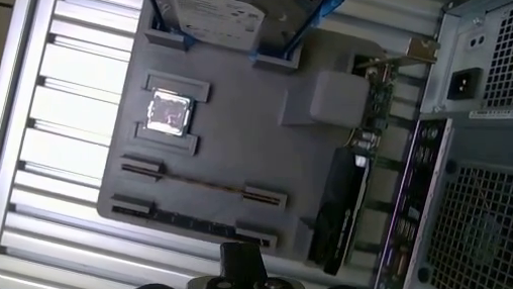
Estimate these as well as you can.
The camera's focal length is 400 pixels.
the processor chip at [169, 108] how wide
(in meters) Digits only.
0.035

